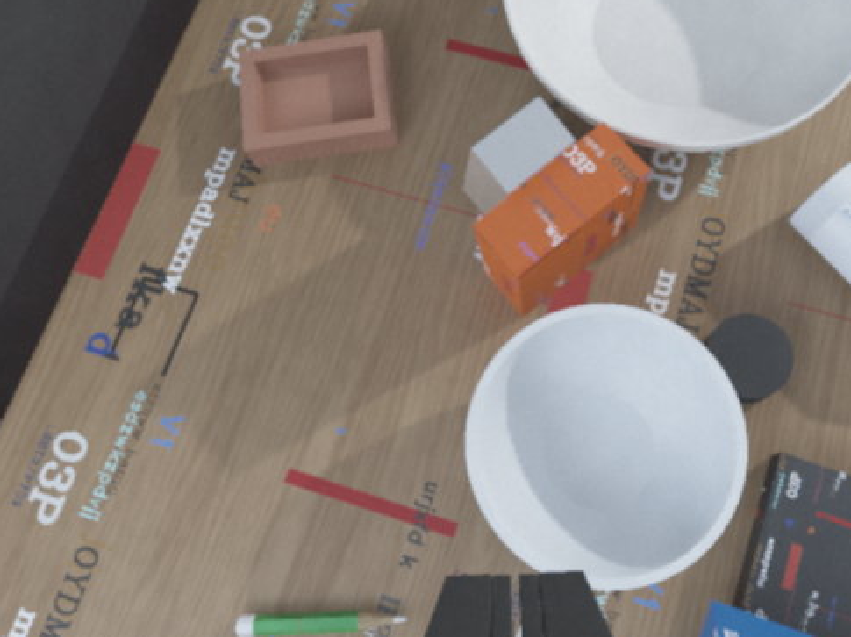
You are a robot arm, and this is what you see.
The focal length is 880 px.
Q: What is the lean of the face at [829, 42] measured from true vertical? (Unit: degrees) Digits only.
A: 43
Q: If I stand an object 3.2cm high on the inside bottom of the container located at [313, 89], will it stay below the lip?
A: No
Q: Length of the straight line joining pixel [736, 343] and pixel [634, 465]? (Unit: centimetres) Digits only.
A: 8.6
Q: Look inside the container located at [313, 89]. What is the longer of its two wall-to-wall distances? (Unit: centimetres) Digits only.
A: 7.0
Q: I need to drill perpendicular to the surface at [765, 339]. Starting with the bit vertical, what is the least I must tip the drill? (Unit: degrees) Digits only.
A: 0
